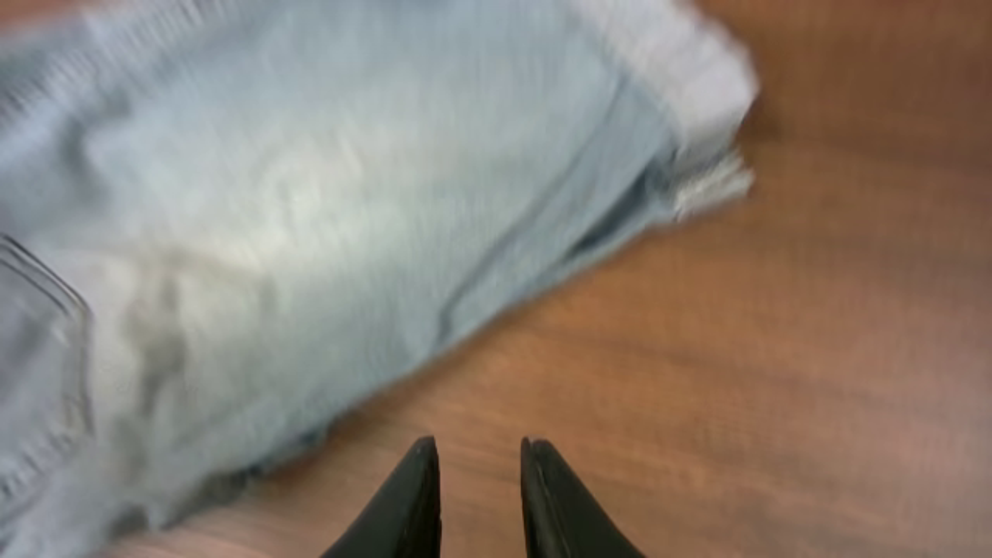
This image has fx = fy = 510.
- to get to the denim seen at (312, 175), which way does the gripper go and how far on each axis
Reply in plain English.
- I'd say 89 millimetres left, 14 millimetres up and 174 millimetres forward.
